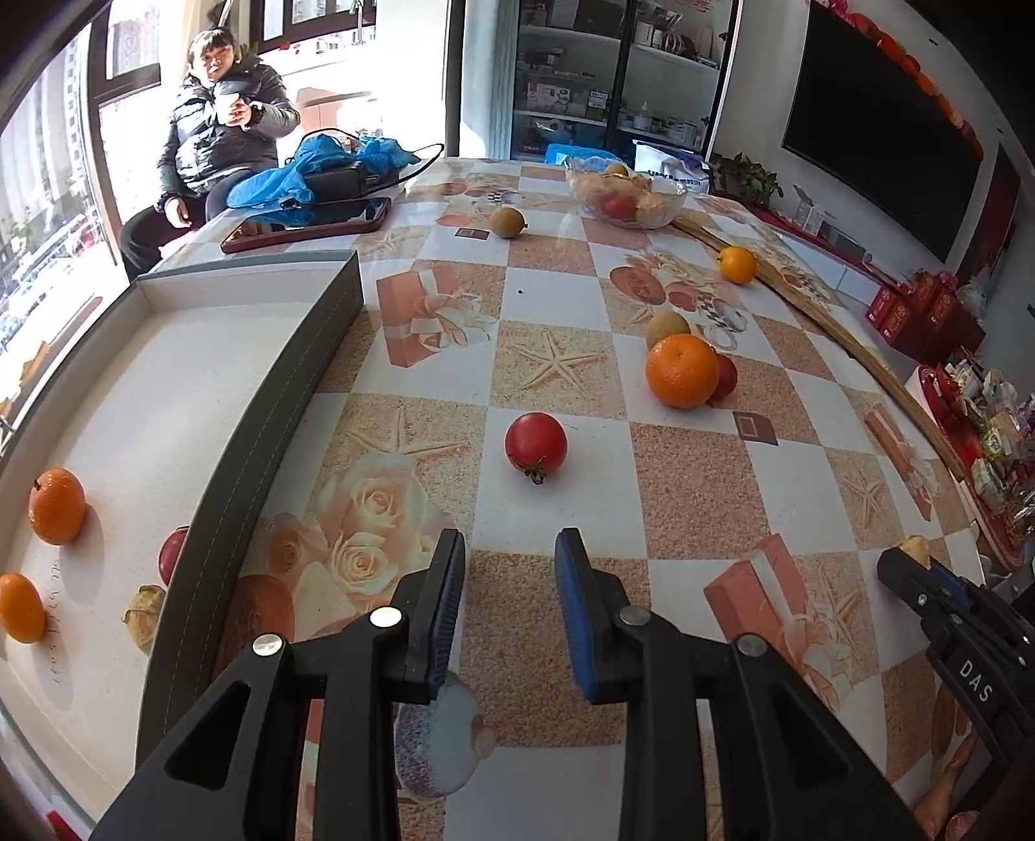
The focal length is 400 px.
> narrower than 6 cm, the red tomato at [536, 443]?
Yes.
> Please compare the grey-walled tray at [284, 394] and the brown fruit at [507, 221] and say which is nearer to the camera.
The grey-walled tray.
> Depth reading at the phone at [304, 226]?
Roughly 28 cm.
> Roughly how far is the brown fruit at [507, 221] from the grey-walled tray at [284, 394] in the actual scene?
Roughly 21 cm.
